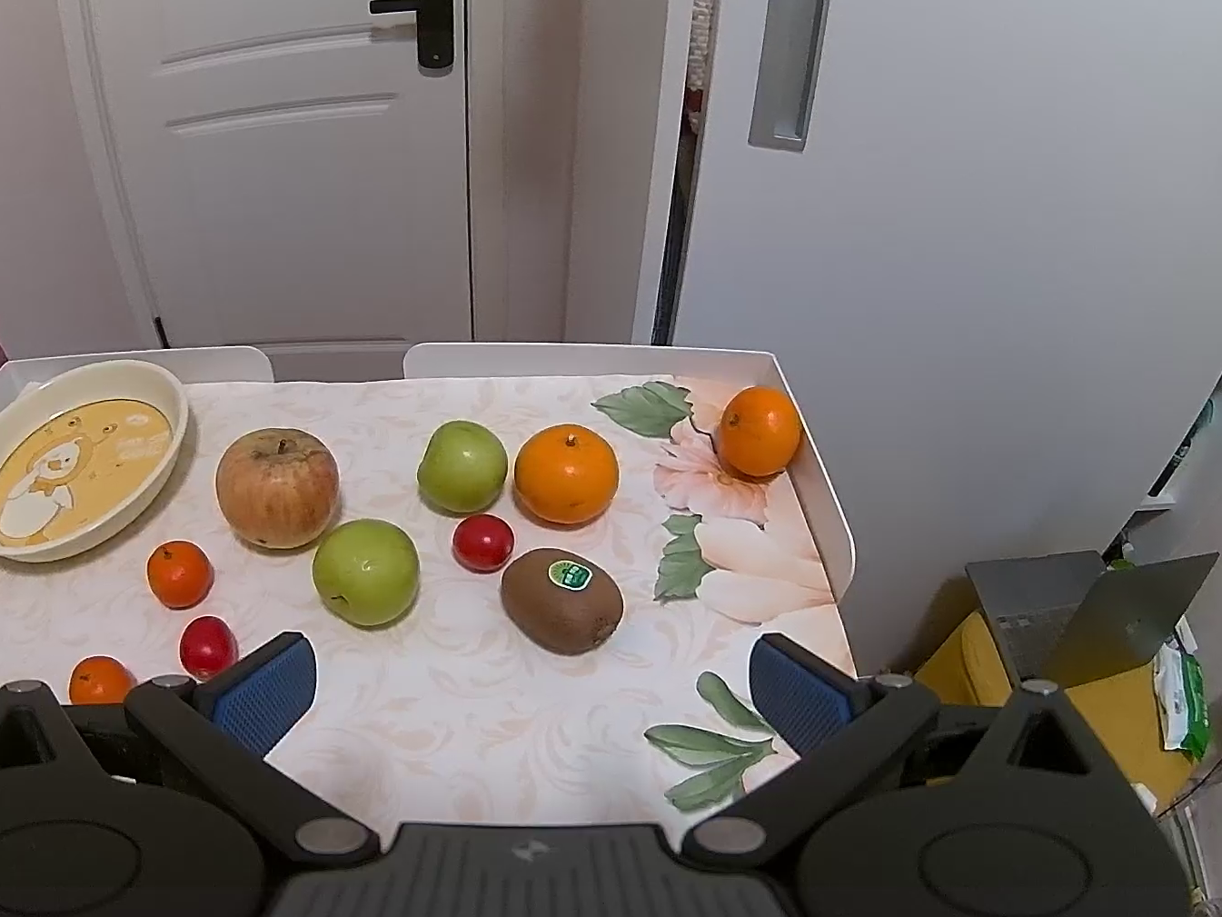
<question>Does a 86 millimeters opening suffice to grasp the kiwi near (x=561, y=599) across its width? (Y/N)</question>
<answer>Y</answer>
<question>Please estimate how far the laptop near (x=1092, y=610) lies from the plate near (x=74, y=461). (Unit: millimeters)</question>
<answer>Estimated: 969 millimeters.</answer>
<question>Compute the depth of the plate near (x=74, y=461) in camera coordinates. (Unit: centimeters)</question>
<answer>It's 42.5 centimeters away.</answer>
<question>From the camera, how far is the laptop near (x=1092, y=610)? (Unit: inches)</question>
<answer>21.0 inches or so.</answer>
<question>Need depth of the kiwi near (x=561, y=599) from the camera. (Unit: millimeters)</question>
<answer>About 325 millimeters from the camera.</answer>
